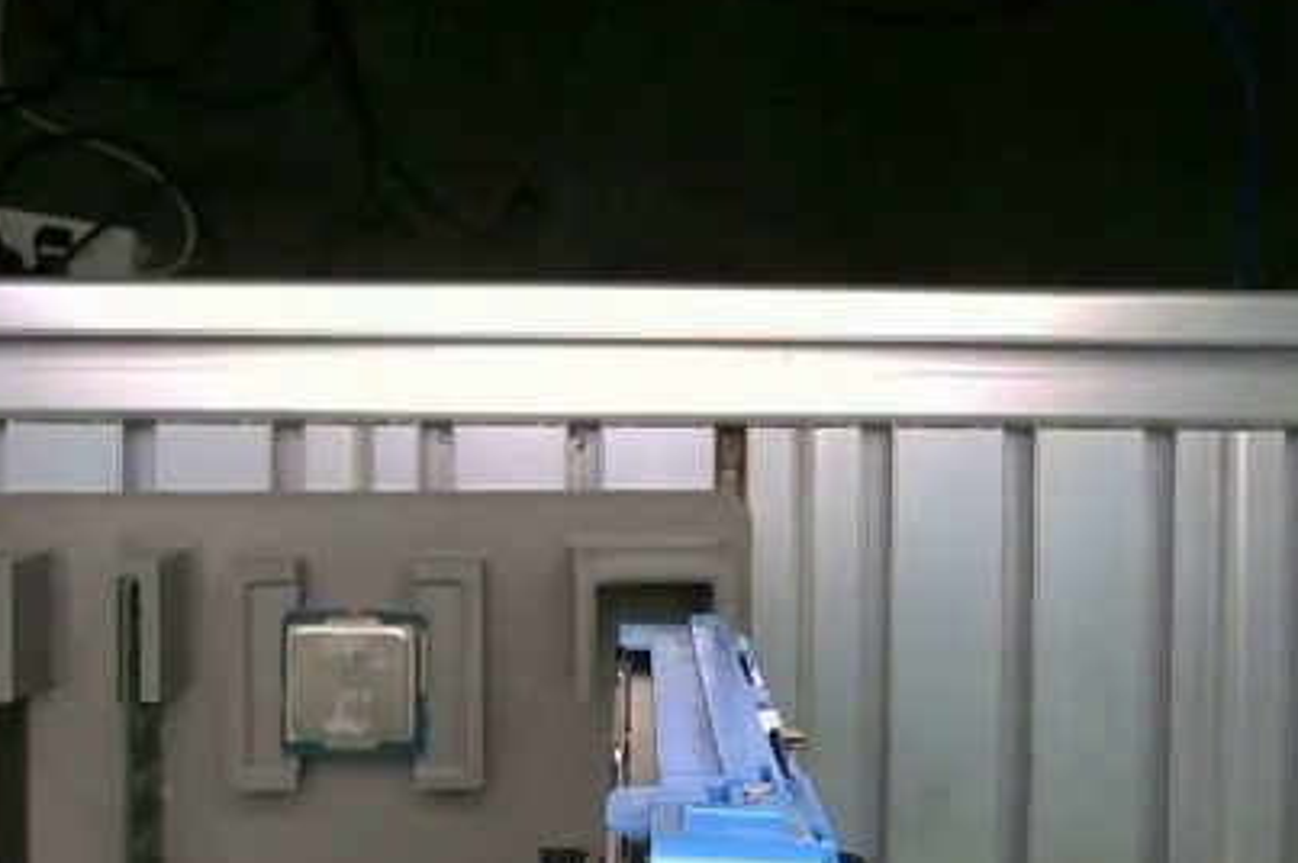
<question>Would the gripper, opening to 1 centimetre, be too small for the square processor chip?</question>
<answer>yes</answer>
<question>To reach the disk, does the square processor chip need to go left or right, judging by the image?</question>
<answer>right</answer>
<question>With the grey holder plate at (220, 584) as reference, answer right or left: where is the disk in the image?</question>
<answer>right</answer>
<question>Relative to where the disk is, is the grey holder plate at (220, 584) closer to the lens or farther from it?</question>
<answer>farther</answer>
